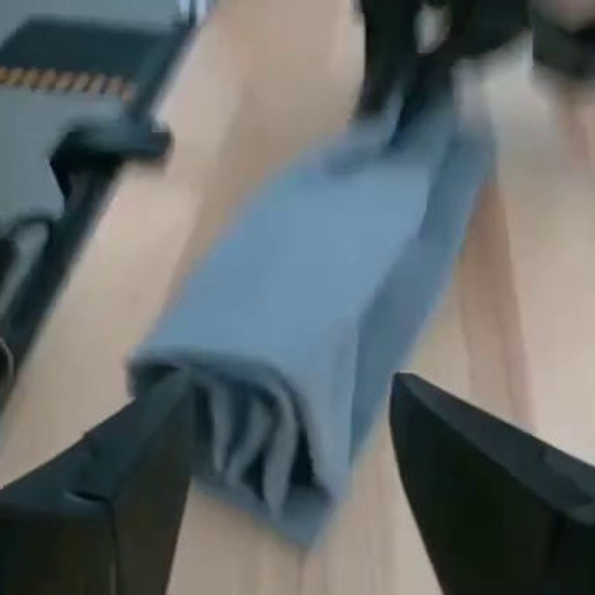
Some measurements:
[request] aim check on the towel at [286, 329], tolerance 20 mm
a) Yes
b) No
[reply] a) Yes
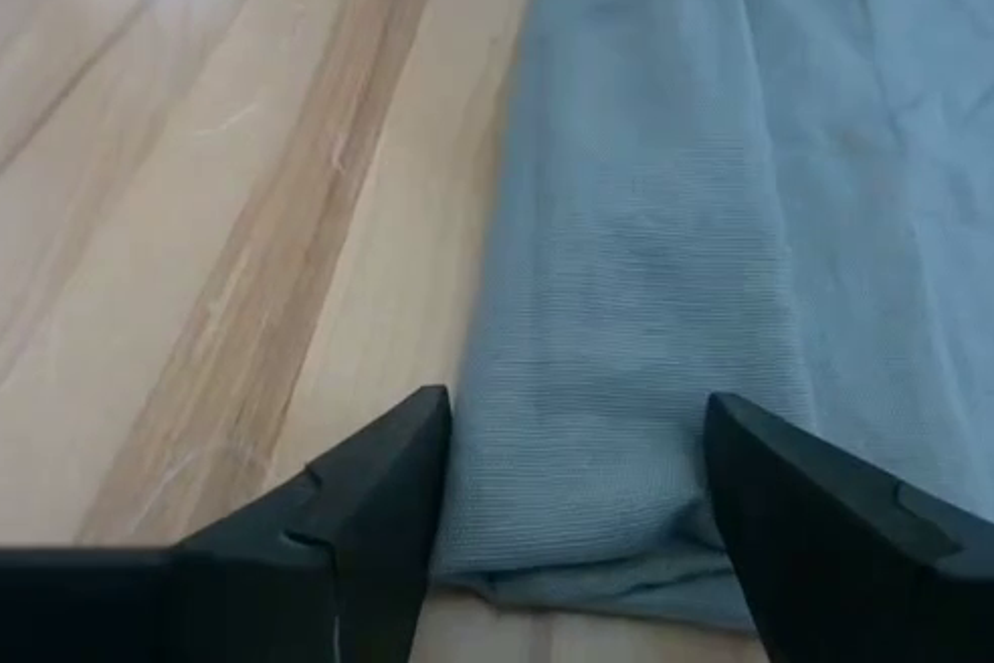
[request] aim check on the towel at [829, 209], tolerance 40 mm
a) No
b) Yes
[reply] a) No
